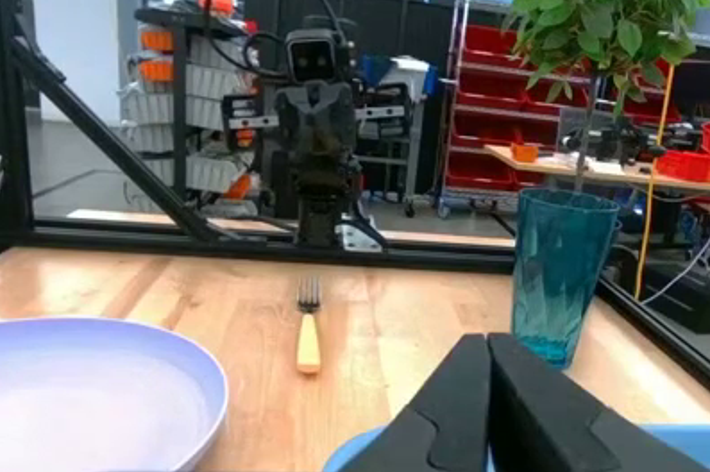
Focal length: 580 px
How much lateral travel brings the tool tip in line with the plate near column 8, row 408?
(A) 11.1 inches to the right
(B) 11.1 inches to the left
(B)

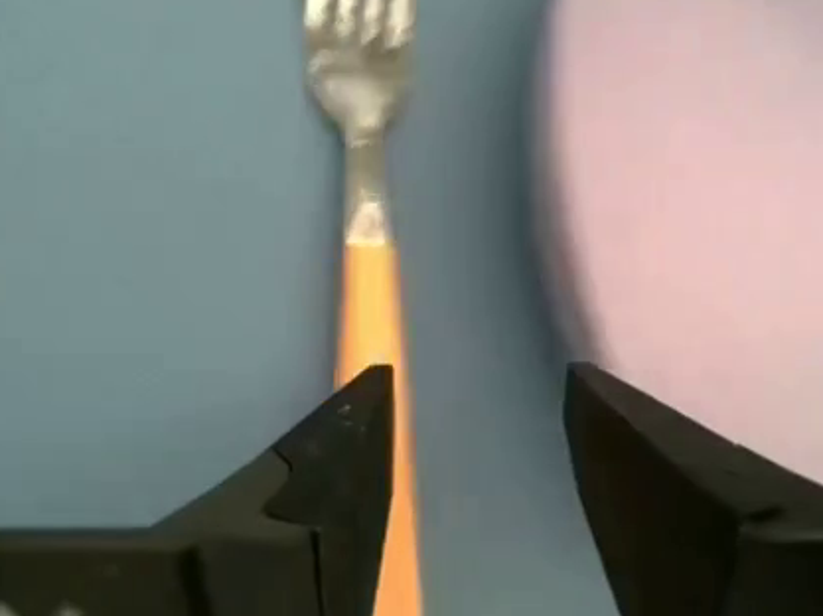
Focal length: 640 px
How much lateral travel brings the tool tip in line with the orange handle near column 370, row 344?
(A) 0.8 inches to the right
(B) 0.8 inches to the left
(B)

